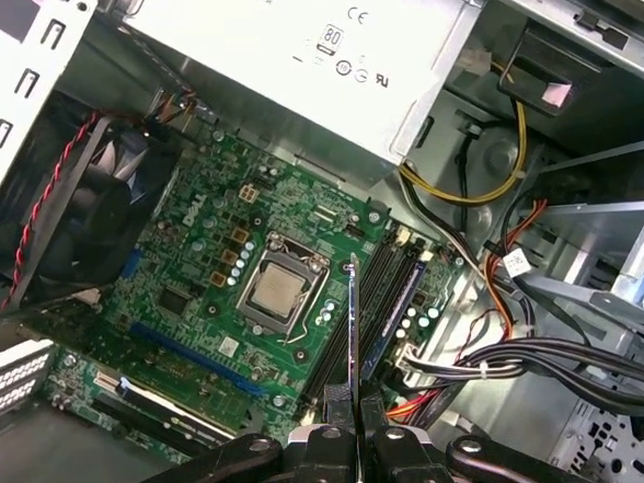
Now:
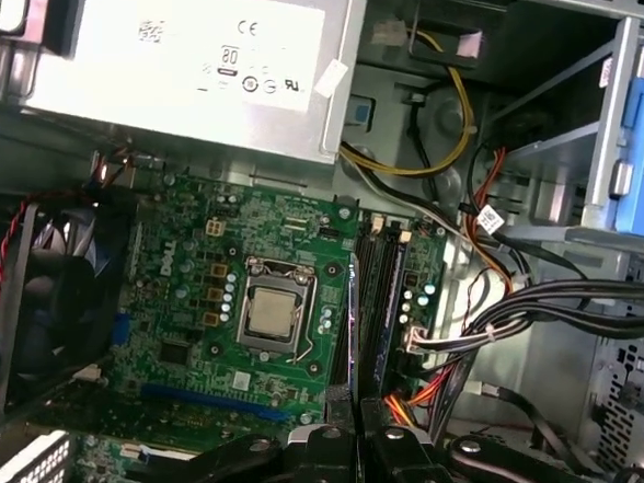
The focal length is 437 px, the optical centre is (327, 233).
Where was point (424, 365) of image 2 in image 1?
[407, 382]
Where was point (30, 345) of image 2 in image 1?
[56, 250]
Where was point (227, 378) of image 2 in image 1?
[215, 340]
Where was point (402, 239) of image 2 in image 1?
[422, 258]
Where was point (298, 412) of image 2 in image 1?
[273, 392]
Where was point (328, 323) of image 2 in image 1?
[327, 316]
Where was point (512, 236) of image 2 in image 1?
[532, 284]
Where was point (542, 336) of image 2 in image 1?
[524, 390]
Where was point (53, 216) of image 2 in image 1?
[116, 135]
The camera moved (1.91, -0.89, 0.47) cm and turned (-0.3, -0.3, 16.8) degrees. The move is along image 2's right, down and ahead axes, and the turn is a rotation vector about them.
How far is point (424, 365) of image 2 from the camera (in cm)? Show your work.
Match in image 1: (407, 382)
Lens distortion: small
Without the rotation = (407, 382) rotated by (0.3, 0.3, -16.8) degrees = (449, 350)
Disparity in x = 449 − 424 = 25 px
Pixels from centre = 449 − 327 = 122 px
Depth = (focal length × move right − pixels from centre × move ahead) / disparity = (437 × 1.91 − 122 × 0.47) / 25 = (834.67 − 57.34) / 25 = 777.33 / 25 = 31.1 cm
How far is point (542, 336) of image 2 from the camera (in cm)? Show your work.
Match in image 1: (524, 390)
Lens distortion: small
Without the rotation = (524, 390) rotated by (0.3, 0.3, -16.8) degrees = (563, 324)
Disparity in x = 563 − 542 = 21 px
Pixels from centre = 563 − 327 = 236 px
Depth = (focal length × move right − pixels from centre × move ahead) / disparity = (437 × 1.91 − 236 × 0.47) / 21 = (834.67 − 110.92) / 21 = 723.75 / 21 = 34.5 cm
